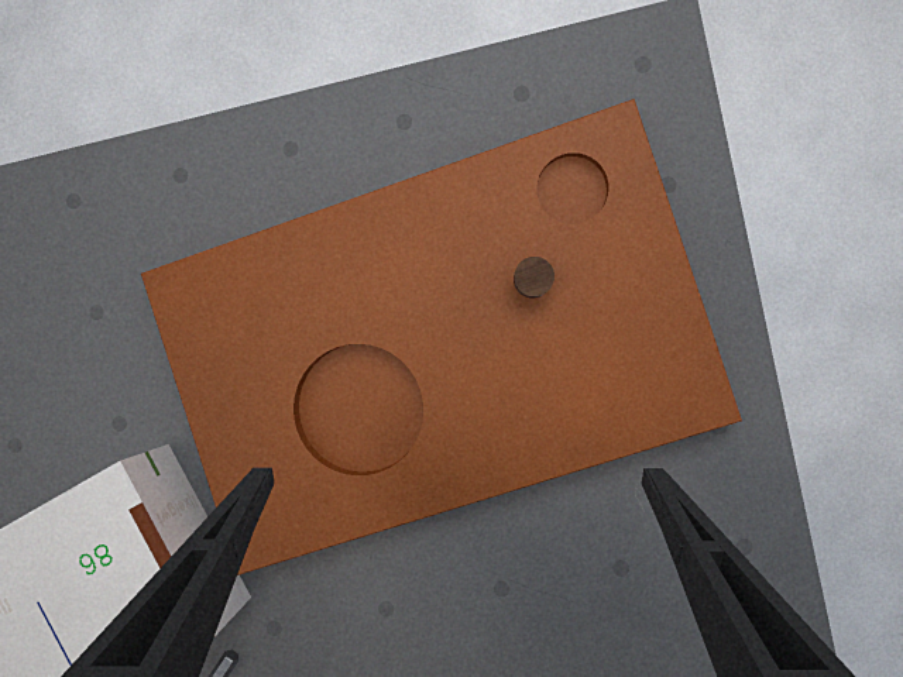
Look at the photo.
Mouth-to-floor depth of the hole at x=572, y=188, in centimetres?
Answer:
Roughly 0.4 cm
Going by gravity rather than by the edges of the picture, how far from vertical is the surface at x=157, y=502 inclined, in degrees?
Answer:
Roughly 0°
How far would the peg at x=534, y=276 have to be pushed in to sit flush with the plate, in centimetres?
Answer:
Roughly 1.0 cm
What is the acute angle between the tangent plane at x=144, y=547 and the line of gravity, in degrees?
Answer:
Roughly 90°
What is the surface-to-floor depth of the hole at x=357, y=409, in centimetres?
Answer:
Roughly 0.6 cm
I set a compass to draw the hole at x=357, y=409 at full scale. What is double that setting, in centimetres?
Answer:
Roughly 4.4 cm
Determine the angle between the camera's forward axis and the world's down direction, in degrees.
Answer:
Roughly 5°
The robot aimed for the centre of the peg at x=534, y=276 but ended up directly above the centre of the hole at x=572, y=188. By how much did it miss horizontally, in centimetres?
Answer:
Roughly 3.2 cm
